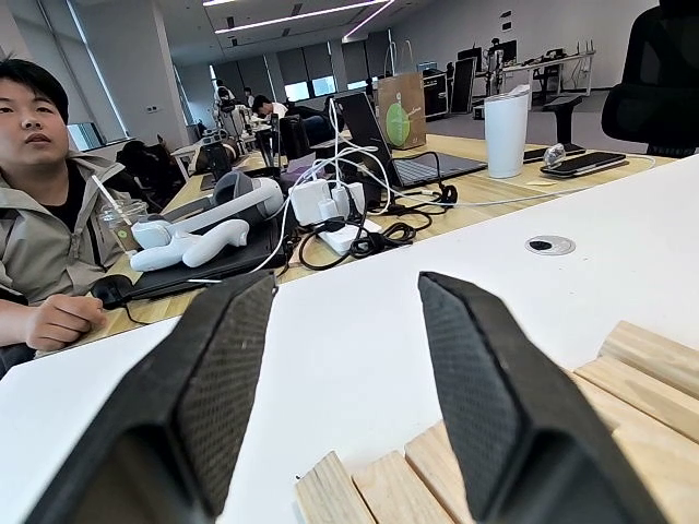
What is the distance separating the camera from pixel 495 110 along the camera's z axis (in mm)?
715

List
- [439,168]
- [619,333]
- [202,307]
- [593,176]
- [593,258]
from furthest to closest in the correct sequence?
[439,168], [593,176], [593,258], [619,333], [202,307]

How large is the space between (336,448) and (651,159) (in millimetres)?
849

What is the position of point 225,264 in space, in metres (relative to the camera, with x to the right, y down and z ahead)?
(-0.219, -0.010, 0.595)

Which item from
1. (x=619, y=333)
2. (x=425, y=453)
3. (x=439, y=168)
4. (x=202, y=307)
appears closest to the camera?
(x=202, y=307)

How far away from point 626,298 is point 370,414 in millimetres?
291

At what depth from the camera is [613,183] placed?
599 mm

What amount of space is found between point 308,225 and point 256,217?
0.123 m

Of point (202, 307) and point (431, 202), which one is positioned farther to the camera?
point (431, 202)

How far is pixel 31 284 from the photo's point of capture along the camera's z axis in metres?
0.718

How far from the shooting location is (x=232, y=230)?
618 millimetres

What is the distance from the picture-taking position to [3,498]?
280 mm

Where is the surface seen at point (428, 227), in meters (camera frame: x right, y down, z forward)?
(0.153, -0.081, 0.623)

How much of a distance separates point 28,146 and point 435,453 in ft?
3.157

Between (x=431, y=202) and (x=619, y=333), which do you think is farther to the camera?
(x=431, y=202)

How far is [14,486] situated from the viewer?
0.290 m

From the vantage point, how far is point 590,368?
0.821 feet

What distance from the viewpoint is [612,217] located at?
49.5cm

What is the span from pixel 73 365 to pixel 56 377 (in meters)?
0.022

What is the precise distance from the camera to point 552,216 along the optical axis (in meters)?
0.538

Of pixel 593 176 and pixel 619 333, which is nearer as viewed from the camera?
pixel 619 333

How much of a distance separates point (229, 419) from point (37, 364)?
1.915 feet

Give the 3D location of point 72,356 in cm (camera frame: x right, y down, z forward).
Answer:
(-38.6, 12.2, 46.6)
